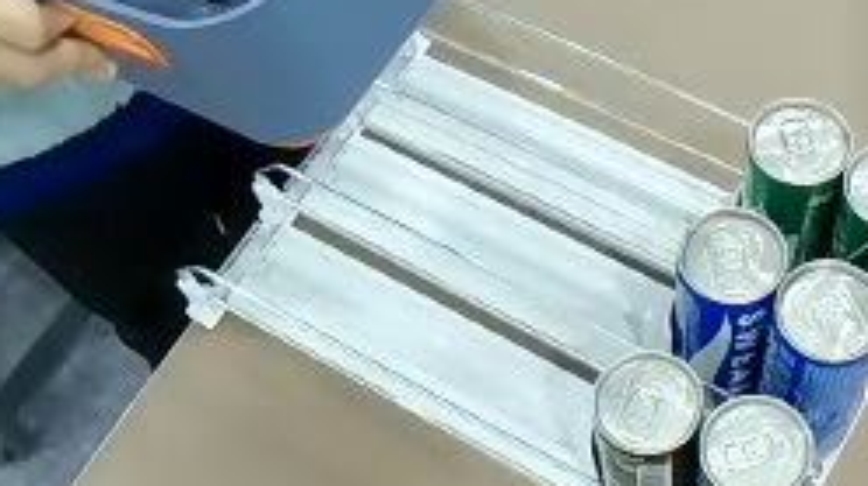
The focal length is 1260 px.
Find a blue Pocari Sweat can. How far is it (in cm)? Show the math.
Pixel: (733, 246)
Edge pixels: (676, 288), (772, 309)
Span in the image = √((772 - 676)² + (309 - 288)²) = 98 px
Actual span ≈ 4.6 cm
Depth = focal length · actual span / span in the image = 1260 · 4.6 / 98 = 59.1 cm
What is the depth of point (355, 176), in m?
0.79
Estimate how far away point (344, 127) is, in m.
0.80
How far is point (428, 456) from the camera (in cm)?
70.8
